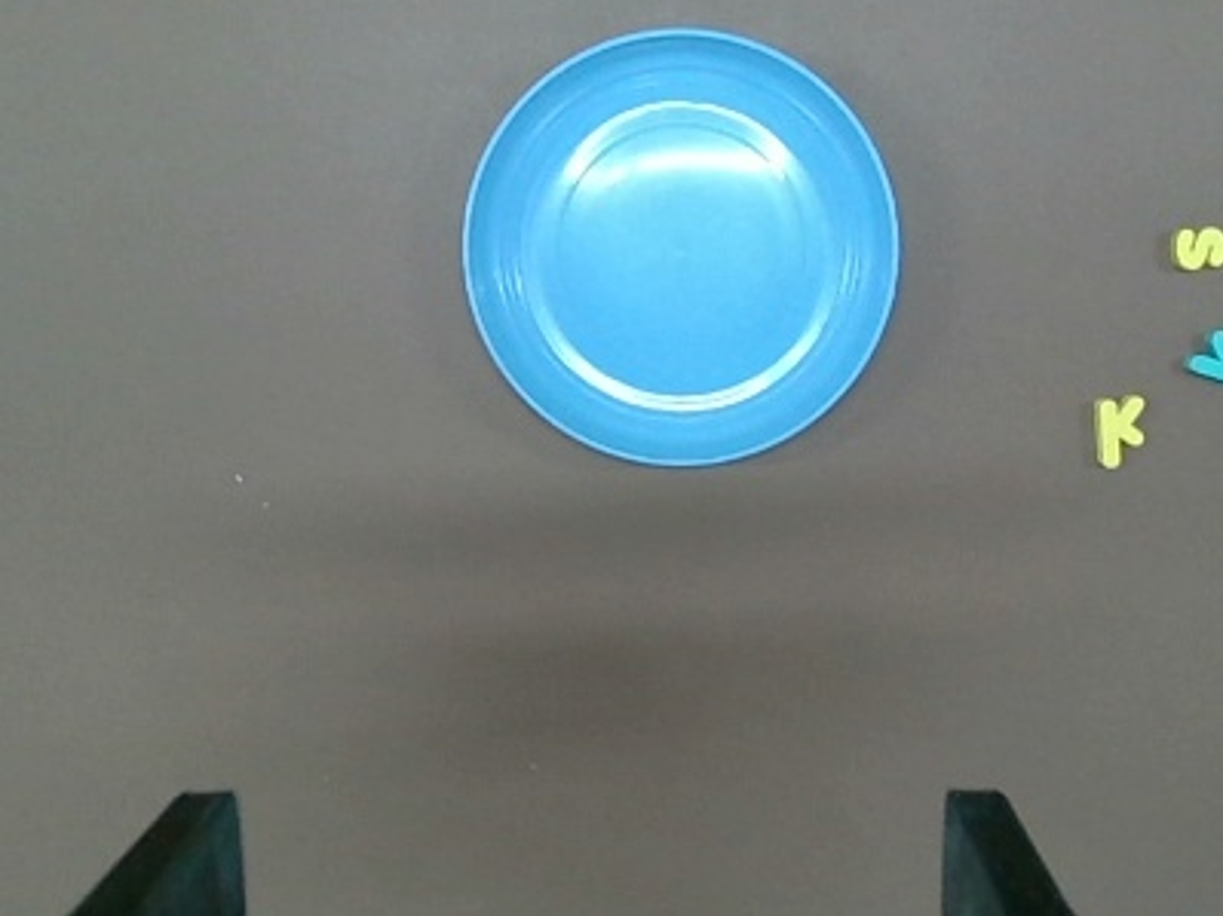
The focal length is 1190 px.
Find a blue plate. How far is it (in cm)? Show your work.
Location: (678, 215)
Endpoints: (680, 29), (680, 464)
Size in pixels = 464 − 29 = 435 px
Physical size ≈ 19.8 cm
Distance from the camera = focal length × physical size / size in pixels = 1190 × 19.8 / 435 = 54.2 cm
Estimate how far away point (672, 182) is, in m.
0.553
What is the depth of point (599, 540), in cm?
57.7
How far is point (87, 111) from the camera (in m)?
0.556
